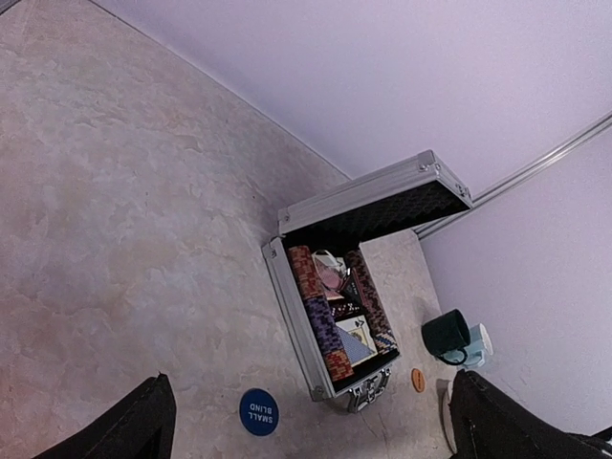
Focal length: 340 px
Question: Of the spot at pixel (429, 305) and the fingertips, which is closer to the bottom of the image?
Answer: The fingertips are closer to the bottom edge than the spot at pixel (429, 305).

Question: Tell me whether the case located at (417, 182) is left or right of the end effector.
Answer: Right for the case located at (417, 182).

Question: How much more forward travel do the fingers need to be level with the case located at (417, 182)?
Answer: 23.9 cm in the pointing direction.

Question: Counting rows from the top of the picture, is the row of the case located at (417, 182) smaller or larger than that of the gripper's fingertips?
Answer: The row number is smaller for the case located at (417, 182).

